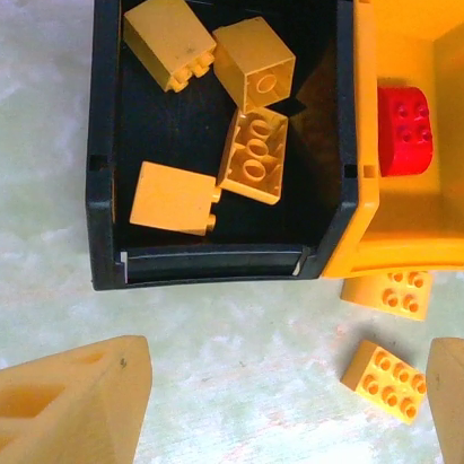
In the camera view, which side of the yellow lego near [164, 34], left or right, faces toward the gripper? right
To get the orange bin near [443, 24] out of the picture by the shortest sideways route, do I slide it right or left? right
If horizontal pixel positions are counted from the image's right edge, is the yellow lego near [164, 34]'s value larger or smaller than the gripper's? larger
